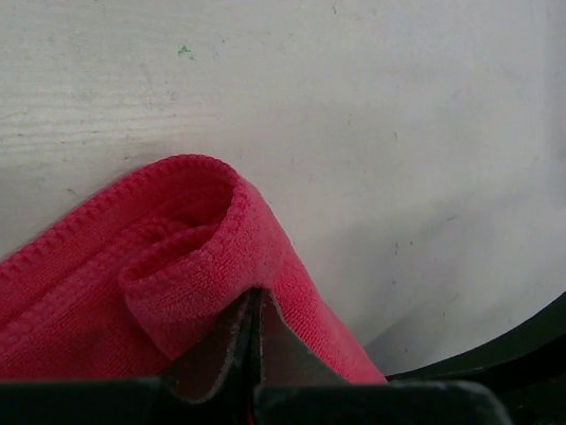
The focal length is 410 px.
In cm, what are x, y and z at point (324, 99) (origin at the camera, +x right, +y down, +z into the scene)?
(2.0, -5.5, 20.1)

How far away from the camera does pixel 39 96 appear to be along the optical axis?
0.413 feet

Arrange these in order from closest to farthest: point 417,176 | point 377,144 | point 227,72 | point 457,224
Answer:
point 227,72 < point 377,144 < point 417,176 < point 457,224

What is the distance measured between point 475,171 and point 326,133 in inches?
5.96

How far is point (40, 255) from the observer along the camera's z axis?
123mm

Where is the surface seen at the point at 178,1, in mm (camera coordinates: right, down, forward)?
(-38, -77, 153)

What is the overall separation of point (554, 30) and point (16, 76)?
431 millimetres

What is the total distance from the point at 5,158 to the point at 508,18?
0.348 meters

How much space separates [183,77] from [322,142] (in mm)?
74

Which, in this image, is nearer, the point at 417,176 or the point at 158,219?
the point at 158,219

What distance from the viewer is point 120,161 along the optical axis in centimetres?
14.2

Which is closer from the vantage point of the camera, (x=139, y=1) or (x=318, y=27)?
(x=139, y=1)

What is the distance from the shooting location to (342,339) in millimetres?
160

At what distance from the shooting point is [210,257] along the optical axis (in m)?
0.116

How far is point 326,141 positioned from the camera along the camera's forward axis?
0.667 ft

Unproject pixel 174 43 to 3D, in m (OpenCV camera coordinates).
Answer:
(-0.040, -0.062, 0.152)

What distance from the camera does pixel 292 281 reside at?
0.490 feet

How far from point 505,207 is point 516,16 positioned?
5.90 inches

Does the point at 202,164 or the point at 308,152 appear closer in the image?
the point at 202,164

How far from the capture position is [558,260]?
420mm

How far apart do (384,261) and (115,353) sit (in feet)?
0.508

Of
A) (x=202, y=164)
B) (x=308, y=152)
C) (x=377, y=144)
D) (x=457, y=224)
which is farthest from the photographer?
(x=457, y=224)

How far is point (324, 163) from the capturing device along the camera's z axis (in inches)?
7.99
